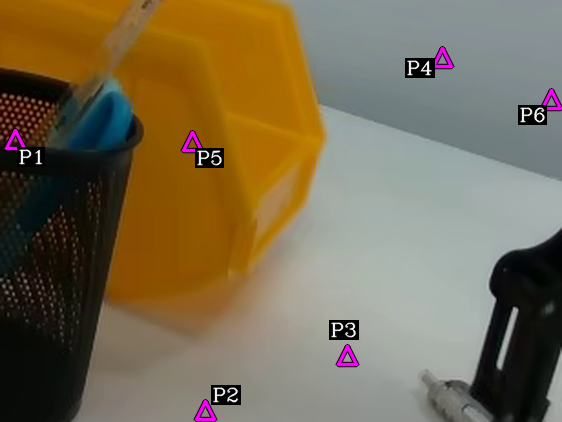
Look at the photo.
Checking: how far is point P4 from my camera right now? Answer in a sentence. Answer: The range from the camera to point P4 is 0.919 metres.
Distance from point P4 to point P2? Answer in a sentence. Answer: Point P2 and point P4 sit about 0.567 metres from each other.
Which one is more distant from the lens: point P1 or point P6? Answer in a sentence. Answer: Checking point P1 against point P6, the farther from the camera turns out to be point P6.
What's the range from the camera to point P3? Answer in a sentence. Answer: Relative to the camera, point P3 sits at a depth of 0.485 metres.
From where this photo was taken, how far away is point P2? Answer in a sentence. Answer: The distance from the camera to point P2 is 0.412 metres.
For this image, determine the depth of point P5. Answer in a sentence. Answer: Relative to the camera, point P5 sits at a depth of 0.438 metres.
